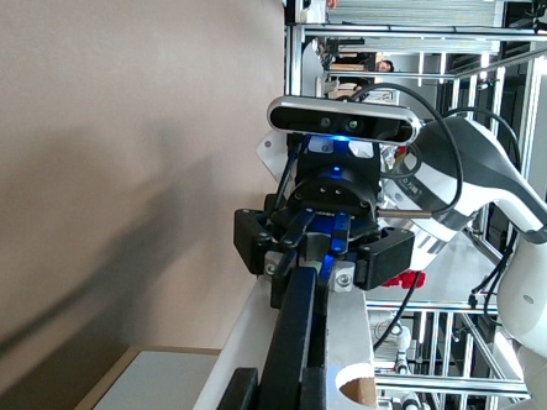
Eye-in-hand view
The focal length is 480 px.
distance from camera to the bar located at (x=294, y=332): 17.4 cm.
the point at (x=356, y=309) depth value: 28.5 cm.
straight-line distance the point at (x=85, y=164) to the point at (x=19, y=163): 6.9 cm.
